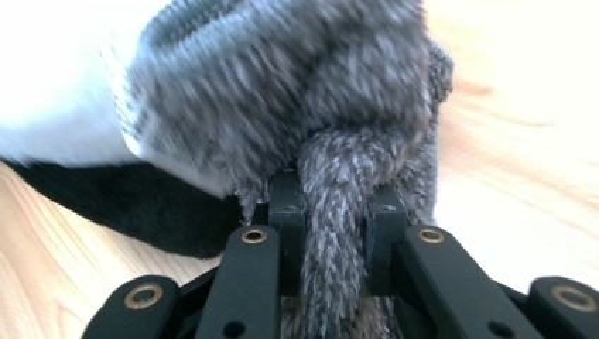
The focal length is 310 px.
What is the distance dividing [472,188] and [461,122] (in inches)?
1.38

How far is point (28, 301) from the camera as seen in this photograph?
0.161m

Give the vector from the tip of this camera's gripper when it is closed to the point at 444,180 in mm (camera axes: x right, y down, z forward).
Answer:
(59, -4, 30)

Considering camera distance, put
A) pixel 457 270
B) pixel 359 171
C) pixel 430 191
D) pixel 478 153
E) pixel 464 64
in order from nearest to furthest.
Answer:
pixel 457 270 < pixel 359 171 < pixel 430 191 < pixel 478 153 < pixel 464 64

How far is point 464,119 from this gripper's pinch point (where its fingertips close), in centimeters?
9.1

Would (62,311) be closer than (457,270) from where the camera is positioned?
No

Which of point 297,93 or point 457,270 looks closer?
point 457,270

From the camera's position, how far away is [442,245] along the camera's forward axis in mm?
69

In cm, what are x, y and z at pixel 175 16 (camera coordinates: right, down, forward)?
(-3.0, -3.8, 7.6)

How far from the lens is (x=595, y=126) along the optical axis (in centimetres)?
13.9

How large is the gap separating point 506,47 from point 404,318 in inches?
6.49

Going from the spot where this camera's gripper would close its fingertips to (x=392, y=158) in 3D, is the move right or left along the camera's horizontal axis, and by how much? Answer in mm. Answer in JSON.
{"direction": "right", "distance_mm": 18}

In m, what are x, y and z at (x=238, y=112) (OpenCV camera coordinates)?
(-0.016, -0.015, 0.081)

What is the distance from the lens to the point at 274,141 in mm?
90

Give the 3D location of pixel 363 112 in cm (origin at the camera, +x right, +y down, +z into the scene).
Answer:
(1.8, -1.6, 8.6)

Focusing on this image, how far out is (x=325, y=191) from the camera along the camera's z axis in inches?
3.17

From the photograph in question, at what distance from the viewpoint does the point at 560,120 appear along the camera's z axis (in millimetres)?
143

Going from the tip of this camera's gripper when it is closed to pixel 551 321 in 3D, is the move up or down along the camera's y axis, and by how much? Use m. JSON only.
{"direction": "down", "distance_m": 0.018}

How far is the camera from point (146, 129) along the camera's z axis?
0.077 meters

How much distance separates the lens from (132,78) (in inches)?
2.87

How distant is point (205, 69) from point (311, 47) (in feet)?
0.089

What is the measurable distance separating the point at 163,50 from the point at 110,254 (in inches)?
5.23

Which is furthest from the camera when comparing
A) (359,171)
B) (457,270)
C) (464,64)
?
(464,64)

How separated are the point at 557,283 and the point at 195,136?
3.40 inches

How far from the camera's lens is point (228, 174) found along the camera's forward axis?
0.298ft

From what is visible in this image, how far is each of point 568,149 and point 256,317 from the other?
0.159 meters

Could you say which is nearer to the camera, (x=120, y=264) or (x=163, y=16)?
(x=163, y=16)
